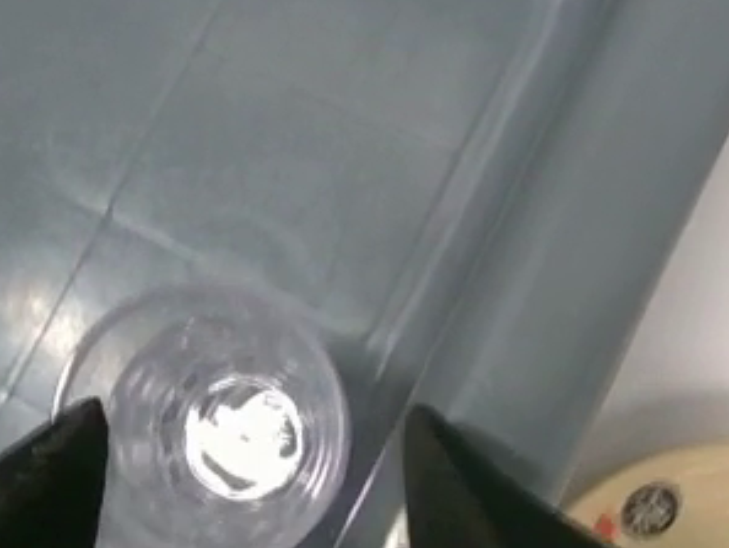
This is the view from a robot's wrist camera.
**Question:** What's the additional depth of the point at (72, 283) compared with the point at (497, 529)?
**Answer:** 23 cm

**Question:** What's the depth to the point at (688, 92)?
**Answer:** 17 cm

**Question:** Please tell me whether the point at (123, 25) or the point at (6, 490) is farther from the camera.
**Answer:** the point at (123, 25)

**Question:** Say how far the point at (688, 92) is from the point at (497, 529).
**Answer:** 10 cm

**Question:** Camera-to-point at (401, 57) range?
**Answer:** 32 cm

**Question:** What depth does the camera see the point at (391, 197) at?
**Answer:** 31 cm

